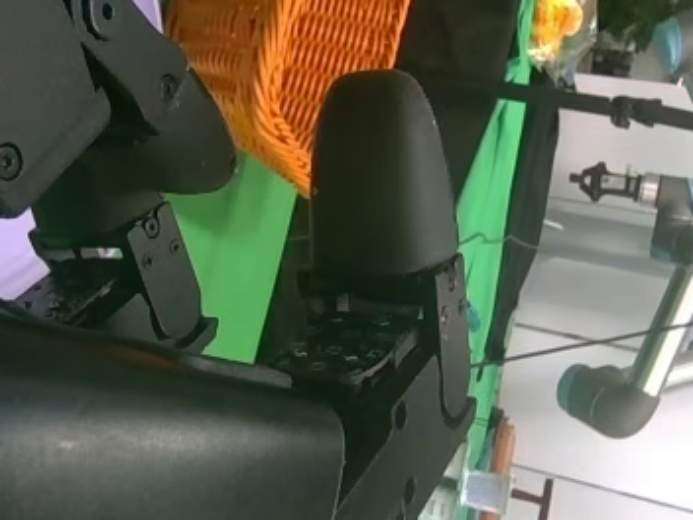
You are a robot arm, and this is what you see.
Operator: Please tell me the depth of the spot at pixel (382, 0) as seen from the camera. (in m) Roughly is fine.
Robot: 0.5
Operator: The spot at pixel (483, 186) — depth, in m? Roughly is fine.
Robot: 1.0
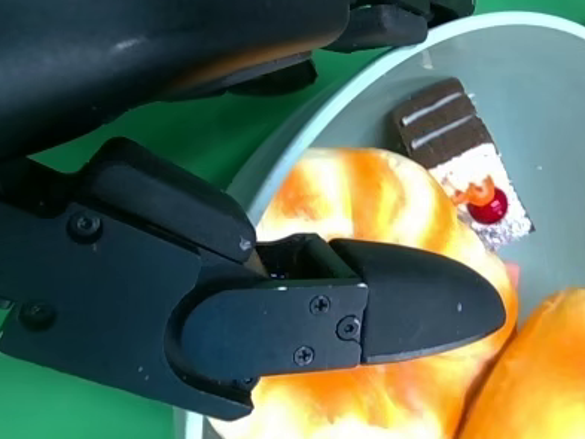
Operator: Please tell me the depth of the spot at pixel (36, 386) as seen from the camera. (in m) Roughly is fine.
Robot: 0.2
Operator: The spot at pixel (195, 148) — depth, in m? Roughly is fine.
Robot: 0.2
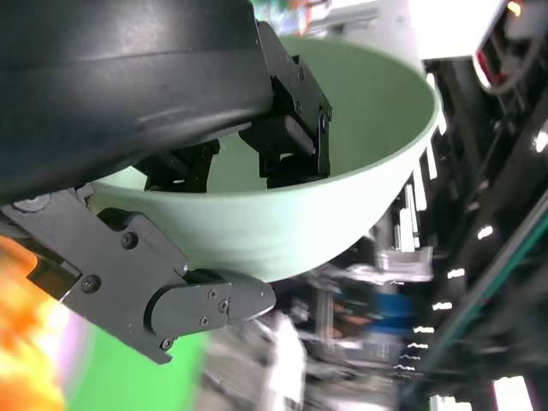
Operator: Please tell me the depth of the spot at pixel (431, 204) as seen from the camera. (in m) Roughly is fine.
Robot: 5.3
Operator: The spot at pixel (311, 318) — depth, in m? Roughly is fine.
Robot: 3.4
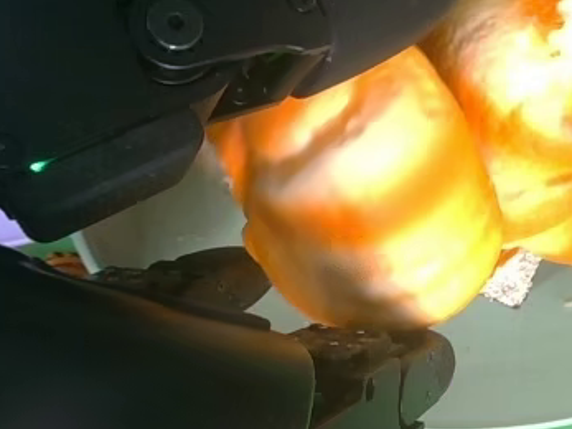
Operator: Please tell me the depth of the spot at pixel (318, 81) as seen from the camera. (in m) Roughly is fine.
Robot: 0.1
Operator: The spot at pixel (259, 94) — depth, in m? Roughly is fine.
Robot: 0.1
